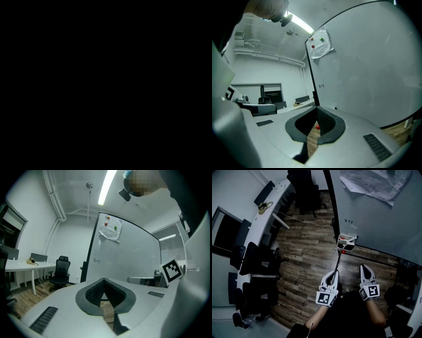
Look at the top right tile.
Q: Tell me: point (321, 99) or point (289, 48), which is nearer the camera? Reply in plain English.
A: Of point (289, 48) and point (321, 99), the one nearer the lens is point (321, 99).
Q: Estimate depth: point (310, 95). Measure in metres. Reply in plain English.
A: Looking through the camera, point (310, 95) is about 2.63 m away.
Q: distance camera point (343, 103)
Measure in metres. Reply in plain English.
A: Point (343, 103) sits 0.26 m from the camera.
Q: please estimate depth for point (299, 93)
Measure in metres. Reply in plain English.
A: The photo places point (299, 93) at a depth of 2.41 m.
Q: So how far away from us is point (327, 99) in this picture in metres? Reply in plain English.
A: From the lens, point (327, 99) is about 0.33 m away.
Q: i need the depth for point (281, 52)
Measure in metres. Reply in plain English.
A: From where the picture was taken, point (281, 52) is about 2.08 m away.
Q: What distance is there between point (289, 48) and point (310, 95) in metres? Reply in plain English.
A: The estimated distance from point (310, 95) to point (289, 48) is 2.79 m.
